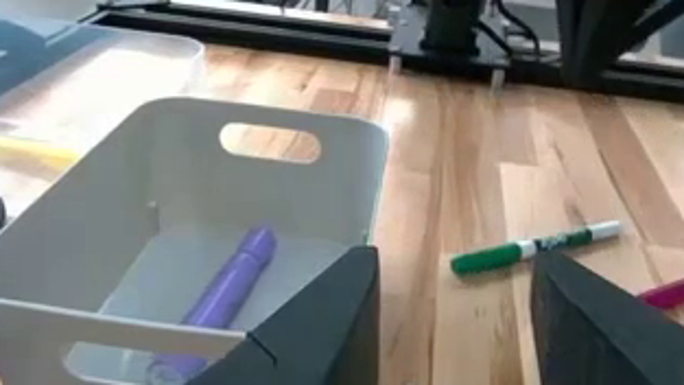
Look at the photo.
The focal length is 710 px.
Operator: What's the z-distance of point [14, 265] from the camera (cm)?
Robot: Approx. 28.0 cm.
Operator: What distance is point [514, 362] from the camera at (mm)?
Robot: Approx. 349 mm.
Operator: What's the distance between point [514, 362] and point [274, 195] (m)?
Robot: Approx. 0.164 m.
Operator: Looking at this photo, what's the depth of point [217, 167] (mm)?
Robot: Approx. 417 mm.
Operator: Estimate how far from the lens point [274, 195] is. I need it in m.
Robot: Approx. 0.418 m.
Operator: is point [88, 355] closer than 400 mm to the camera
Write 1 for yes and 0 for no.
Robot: 1
